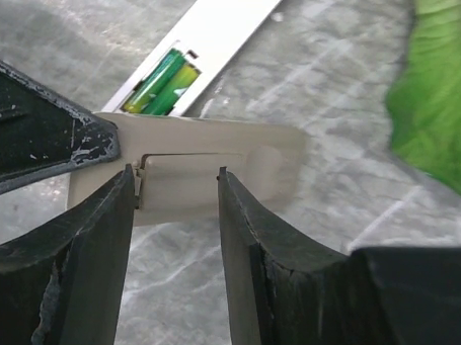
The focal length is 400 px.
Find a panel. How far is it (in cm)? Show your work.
Pixel: (252, 158)
Endpoints: (184, 220), (191, 118)
Size in pixels = √((191 − 184)² + (220 − 118)²) = 102 px
Actual size ≈ 4.5 cm
Distance = focal length × actual size / size in pixels = 400 × 4.5 / 102 = 17.6 cm
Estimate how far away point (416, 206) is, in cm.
25.0
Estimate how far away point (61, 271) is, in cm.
6.9
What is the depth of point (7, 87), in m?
0.133
